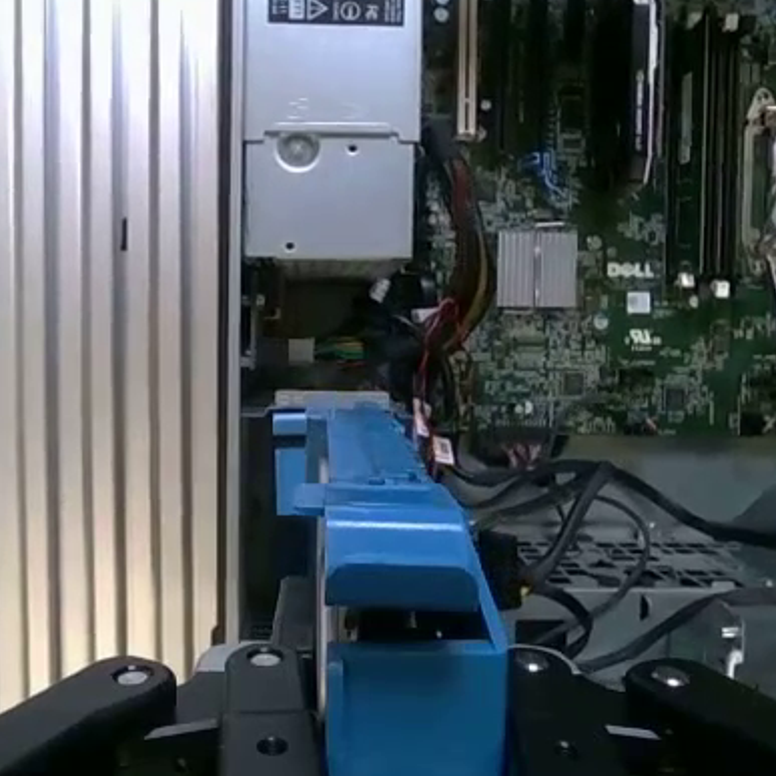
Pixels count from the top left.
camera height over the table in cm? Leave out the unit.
45.4

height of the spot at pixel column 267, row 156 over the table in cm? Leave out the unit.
16.1

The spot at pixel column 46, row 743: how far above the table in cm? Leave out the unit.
36.1

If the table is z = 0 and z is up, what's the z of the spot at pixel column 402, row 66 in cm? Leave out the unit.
16.1

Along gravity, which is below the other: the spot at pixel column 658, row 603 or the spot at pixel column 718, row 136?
spot at pixel column 718, row 136

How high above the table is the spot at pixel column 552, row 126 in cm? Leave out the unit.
1.6

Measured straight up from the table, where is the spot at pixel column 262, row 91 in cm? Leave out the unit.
16.2

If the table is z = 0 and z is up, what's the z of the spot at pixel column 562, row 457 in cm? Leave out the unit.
0.0

